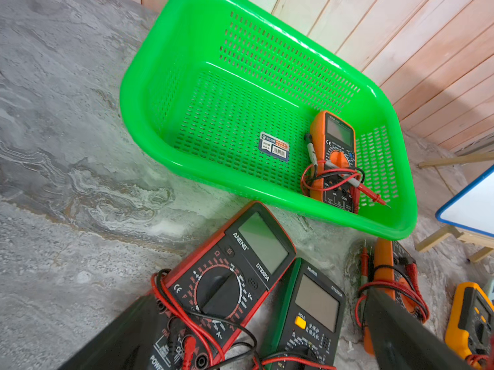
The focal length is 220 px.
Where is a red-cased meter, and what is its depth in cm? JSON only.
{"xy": [222, 282], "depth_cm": 22.1}
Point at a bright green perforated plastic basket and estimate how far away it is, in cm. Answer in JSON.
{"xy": [226, 77], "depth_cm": 36.9}
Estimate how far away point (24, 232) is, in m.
0.197
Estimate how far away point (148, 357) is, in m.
0.083
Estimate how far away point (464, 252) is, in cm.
49.8
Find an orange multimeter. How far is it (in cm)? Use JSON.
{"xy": [333, 134], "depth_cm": 36.7}
